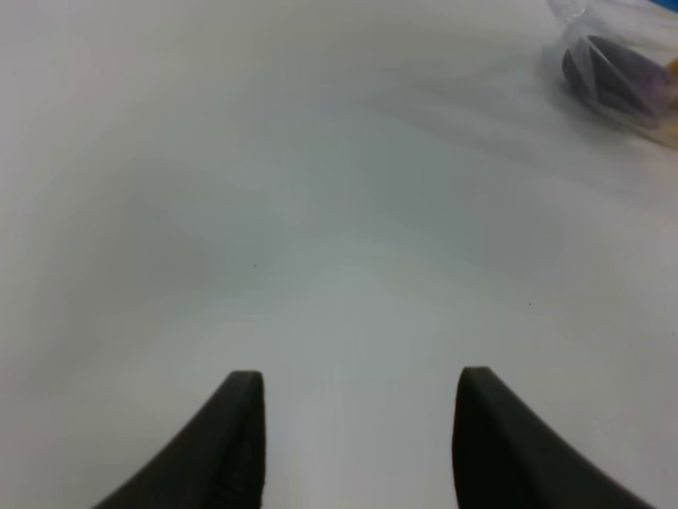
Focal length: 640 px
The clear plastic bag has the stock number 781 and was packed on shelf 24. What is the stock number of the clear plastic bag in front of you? The stock number of the clear plastic bag is 781.
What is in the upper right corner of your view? A clear plastic bag with something dark inside
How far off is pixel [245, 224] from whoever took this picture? 42.1 cm
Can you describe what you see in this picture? Two black gripper fingers are held apart over a mostly bare, pale surface, with a clear plastic bag holding something dark partly visible in the top right corner.
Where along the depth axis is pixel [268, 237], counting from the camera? 41.4 cm
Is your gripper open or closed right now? It is open.
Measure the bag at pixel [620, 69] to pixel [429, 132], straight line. 16.1 cm
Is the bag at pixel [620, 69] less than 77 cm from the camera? yes
